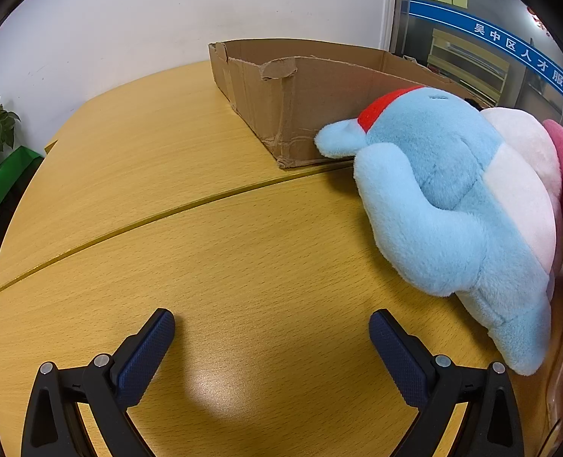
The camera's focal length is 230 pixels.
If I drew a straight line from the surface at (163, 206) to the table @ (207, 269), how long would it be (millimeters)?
65 mm
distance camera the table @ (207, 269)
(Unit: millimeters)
133 mm
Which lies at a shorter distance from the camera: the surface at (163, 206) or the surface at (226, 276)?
the surface at (226, 276)
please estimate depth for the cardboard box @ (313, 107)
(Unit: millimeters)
140 mm
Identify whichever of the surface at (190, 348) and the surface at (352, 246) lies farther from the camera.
the surface at (352, 246)
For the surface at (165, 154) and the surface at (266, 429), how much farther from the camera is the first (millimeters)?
117 mm
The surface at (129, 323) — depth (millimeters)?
106 mm
